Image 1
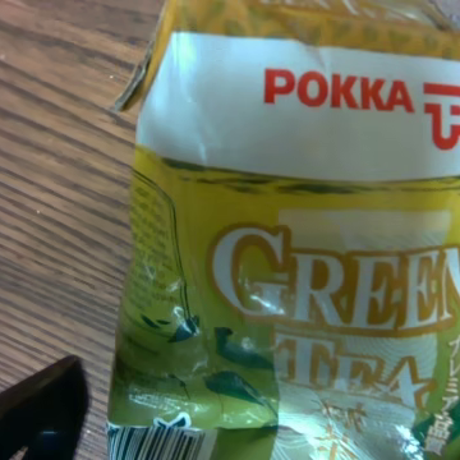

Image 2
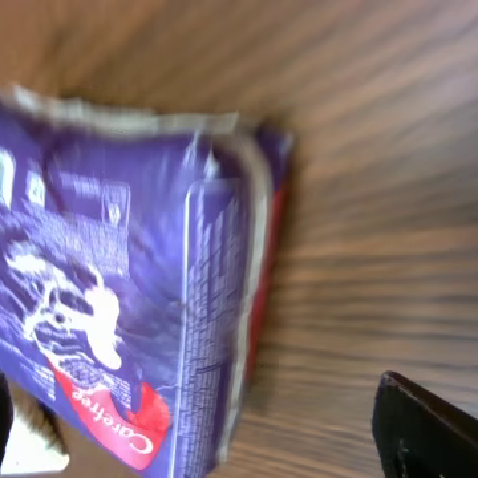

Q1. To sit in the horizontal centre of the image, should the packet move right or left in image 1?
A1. left

